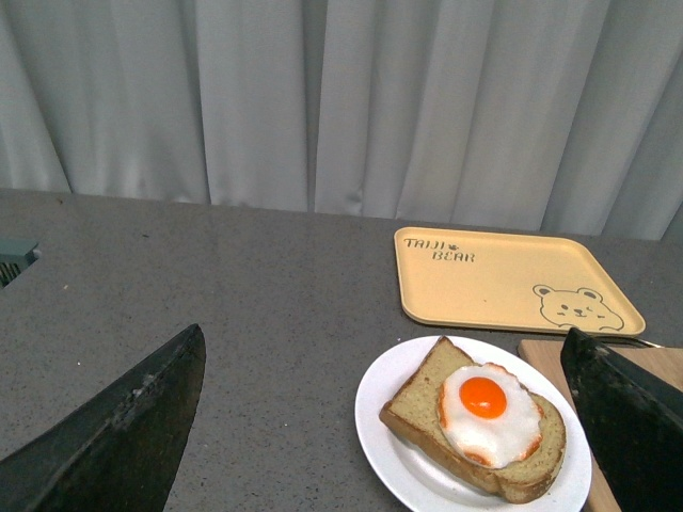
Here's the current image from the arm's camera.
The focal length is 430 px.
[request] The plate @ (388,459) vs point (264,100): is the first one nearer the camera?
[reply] Yes
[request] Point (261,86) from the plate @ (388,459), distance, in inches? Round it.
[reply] 21 inches
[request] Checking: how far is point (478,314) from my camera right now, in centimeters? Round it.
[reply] 54 centimeters
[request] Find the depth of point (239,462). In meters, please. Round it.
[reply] 0.36 meters
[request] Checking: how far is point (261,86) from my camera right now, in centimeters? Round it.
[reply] 63 centimeters
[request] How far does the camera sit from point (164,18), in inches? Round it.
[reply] 23 inches
